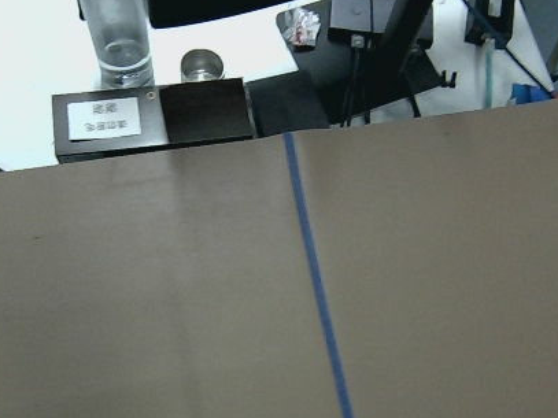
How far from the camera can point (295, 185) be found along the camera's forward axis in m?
0.681

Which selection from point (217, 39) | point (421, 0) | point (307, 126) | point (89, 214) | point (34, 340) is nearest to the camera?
point (34, 340)

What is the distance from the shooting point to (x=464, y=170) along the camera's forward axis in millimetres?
709

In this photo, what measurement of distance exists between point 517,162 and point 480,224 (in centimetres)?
9.0

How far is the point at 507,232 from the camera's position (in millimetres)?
685

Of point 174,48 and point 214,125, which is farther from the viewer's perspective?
point 174,48

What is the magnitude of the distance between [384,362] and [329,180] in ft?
0.654

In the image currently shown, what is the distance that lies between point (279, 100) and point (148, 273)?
0.303 metres

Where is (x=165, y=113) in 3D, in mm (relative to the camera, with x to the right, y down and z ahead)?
(-133, -112, 737)

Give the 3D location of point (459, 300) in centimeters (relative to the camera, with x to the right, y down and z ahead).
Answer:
(18.3, 9.4, 65.1)

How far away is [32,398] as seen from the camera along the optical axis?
1.877 ft

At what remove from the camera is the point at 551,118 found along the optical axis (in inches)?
29.35

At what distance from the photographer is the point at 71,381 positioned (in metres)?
0.582

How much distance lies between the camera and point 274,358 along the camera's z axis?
60.9 centimetres

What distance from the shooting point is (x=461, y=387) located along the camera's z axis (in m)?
0.618

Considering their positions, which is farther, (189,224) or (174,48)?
(174,48)

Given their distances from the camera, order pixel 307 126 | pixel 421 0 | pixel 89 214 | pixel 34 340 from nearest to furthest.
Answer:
pixel 34 340
pixel 89 214
pixel 421 0
pixel 307 126

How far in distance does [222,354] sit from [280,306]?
0.074 metres

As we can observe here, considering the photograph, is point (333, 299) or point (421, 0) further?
point (421, 0)

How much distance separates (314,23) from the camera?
2.875 ft

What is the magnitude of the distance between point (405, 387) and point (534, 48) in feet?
1.781

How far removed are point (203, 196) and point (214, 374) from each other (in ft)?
0.608

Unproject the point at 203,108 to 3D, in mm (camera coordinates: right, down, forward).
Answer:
(-89, -117, 744)
